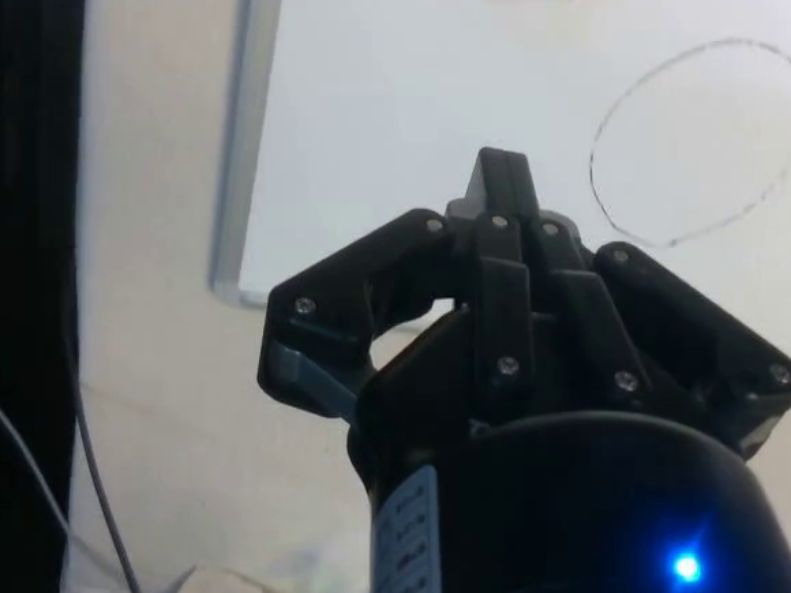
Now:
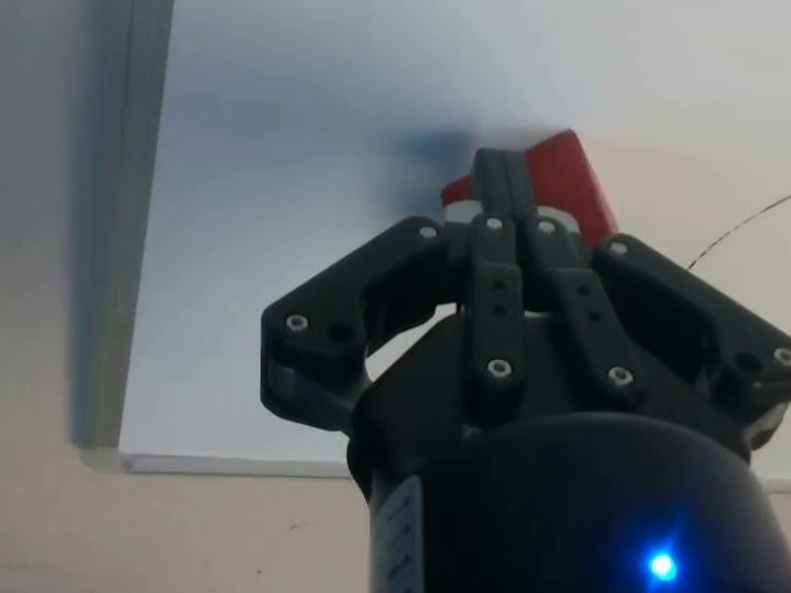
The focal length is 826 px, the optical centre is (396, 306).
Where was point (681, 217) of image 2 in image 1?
[590, 90]
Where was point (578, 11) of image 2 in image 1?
out of view
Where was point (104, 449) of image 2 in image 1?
[229, 285]
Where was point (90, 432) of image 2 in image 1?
[222, 269]
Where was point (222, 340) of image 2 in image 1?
[310, 185]
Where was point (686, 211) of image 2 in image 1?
[593, 86]
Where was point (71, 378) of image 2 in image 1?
[215, 218]
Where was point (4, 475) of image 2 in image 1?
[161, 310]
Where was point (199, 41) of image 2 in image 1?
out of view
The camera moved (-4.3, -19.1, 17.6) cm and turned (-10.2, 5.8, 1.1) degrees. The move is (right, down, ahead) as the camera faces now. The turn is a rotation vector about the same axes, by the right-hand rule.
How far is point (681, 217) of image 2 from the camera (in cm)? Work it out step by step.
Match in image 1: (590, 90)
Lens distortion: small
Corrected for the turn = (590, 90) rotated by (10.2, -5.8, -1.1) degrees = (507, -74)
Shift in y = -74 - 217 = -291 px
Pixels from centre = -74 - 306 = -380 px
Depth = (focal length * move down - pixels from centre * move ahead) / shift = (826 * (-19.1) - (-380) * 17.6) / (-291) = (-15776.6 - (-6688)) / (-291) = -9088.6 / (-291) = 31.2 cm
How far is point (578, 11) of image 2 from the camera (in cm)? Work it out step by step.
Match in image 1: out of view, so can't triangulate
Depth ~ 24.2 cm
